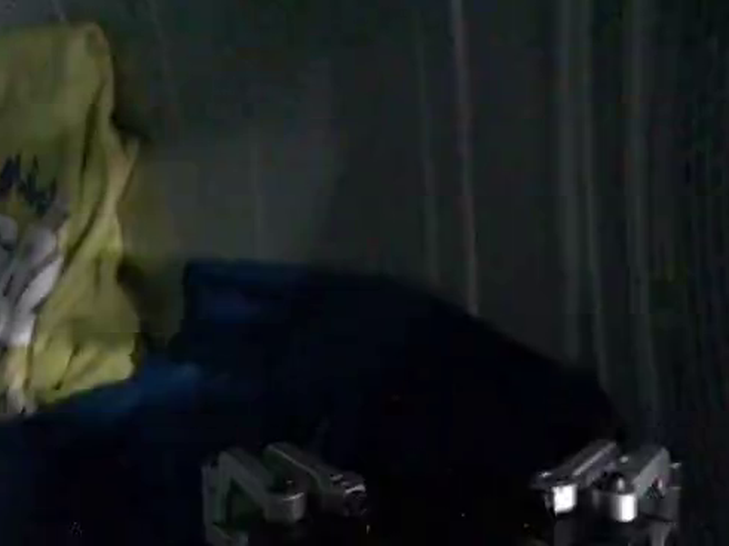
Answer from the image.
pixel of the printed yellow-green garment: (x=17, y=224)
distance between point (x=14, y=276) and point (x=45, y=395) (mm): 74
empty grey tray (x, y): Not in view
